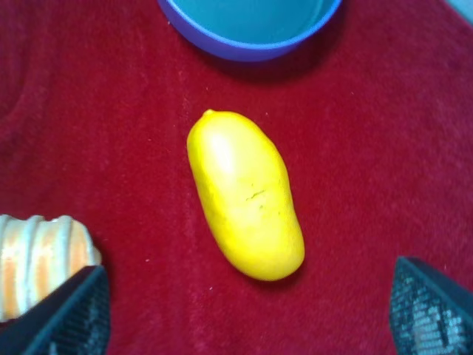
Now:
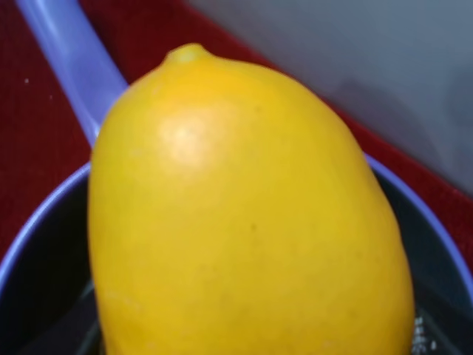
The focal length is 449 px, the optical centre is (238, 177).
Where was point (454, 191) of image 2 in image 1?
out of view
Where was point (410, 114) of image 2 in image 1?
out of view
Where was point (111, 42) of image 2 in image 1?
out of view
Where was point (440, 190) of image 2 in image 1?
out of view
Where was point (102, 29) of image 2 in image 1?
out of view
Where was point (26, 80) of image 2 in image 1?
out of view
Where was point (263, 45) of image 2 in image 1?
out of view
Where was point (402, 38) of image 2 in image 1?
out of view
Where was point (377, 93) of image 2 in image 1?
out of view
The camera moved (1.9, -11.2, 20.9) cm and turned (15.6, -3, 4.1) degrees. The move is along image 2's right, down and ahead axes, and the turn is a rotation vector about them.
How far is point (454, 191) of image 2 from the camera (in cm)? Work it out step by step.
Match in image 1: out of view, so can't triangulate
Estimated depth: about 19.5 cm
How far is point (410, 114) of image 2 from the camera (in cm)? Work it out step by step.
Match in image 1: out of view, so can't triangulate
Estimated depth: about 19.0 cm
